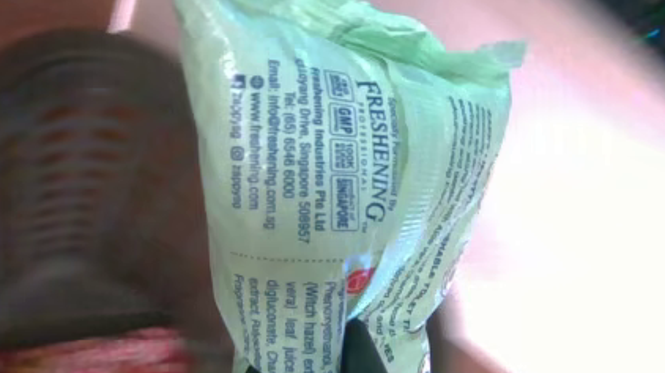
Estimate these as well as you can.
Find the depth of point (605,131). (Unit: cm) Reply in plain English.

The camera is 43.6 centimeters from point (605,131).

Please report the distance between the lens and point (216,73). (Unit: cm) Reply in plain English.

Close to 7.5 centimeters.

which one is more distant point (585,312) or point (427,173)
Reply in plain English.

Point (585,312), by depth.

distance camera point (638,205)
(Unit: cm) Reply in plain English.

Somewhere near 47.0 centimeters.

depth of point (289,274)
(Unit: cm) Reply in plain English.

Estimated at 7.8 centimeters.

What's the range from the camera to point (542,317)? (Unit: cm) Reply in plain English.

It's 61.7 centimeters away.

